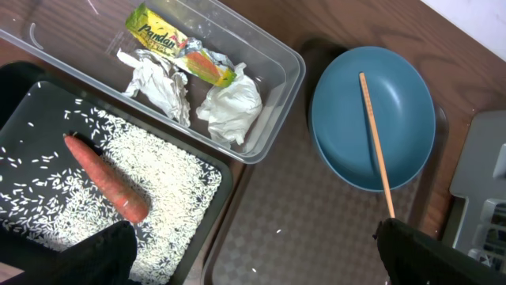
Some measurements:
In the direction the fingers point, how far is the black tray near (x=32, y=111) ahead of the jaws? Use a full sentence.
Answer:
Looking down the gripper's axis, the fingertips are behind the black tray near (x=32, y=111) by 20.7 centimeters.
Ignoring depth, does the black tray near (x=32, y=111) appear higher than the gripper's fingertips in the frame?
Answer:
Yes.
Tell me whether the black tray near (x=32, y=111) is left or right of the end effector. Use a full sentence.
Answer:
To line up with the black tray near (x=32, y=111), the gripper must shift left.
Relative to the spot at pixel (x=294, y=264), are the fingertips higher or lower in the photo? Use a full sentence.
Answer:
In the photo, the fingertips appear higher than the spot at pixel (x=294, y=264).
